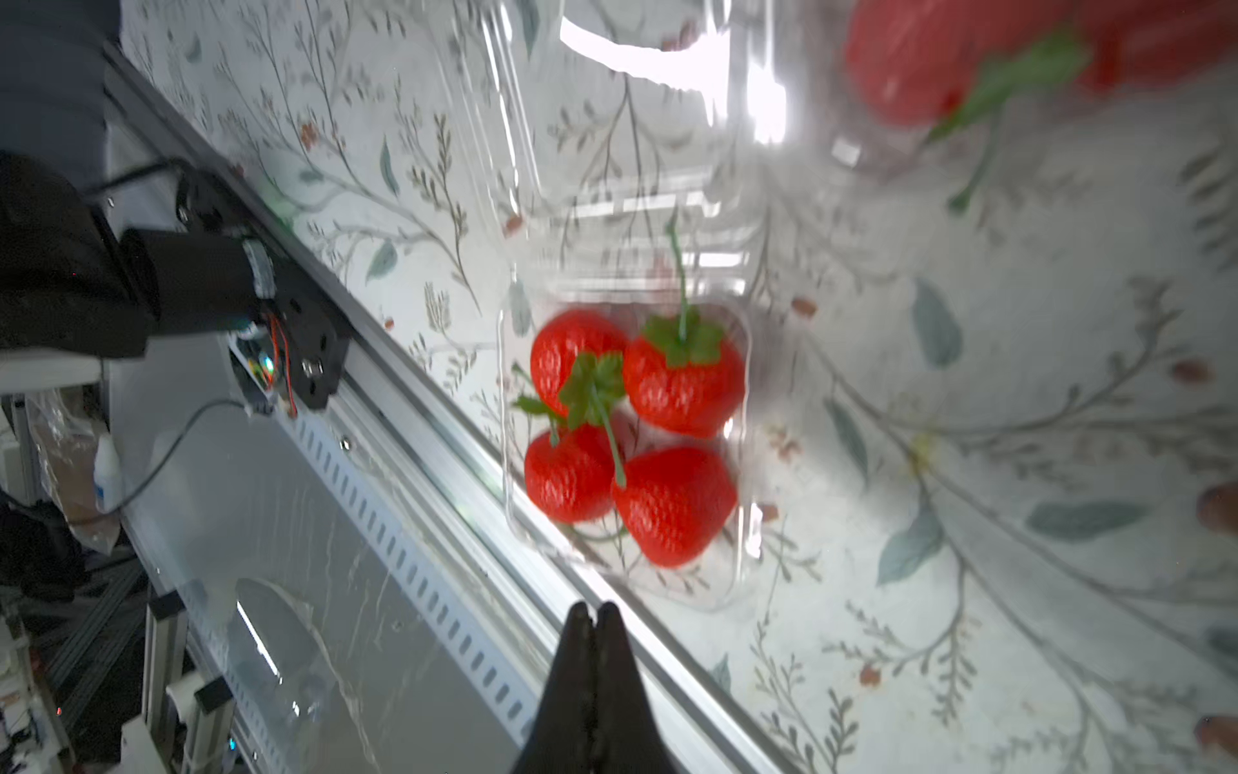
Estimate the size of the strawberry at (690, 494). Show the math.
Real span ≈ 4.0 cm
Opposite edges: (626, 527), (730, 475)
Span in pixels = √((730 − 626)² + (527 − 475)²) = 116 px
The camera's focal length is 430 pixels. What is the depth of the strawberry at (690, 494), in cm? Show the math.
Depth = focal length × real span ÷ span in pixels = 430 × 4.0 ÷ 116 = 14.8 cm
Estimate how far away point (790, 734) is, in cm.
17.0
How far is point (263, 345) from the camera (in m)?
0.307
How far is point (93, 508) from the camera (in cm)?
57.0
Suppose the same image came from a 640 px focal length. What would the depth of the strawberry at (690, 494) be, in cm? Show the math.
Depth = focal length × real span ÷ span in pixels = 640 × 4.0 ÷ 116 = 22.1 cm
